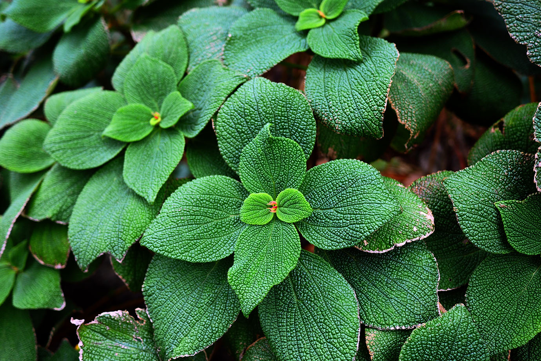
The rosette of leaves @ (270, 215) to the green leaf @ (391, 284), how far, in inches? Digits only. 3.4
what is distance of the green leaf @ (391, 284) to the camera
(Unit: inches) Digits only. 11.8
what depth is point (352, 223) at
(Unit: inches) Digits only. 11.1
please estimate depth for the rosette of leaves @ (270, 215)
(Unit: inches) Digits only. 11.8
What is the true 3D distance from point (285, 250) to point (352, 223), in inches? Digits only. 1.7
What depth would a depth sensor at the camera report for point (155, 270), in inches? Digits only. 12.5
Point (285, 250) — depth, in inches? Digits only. 11.3
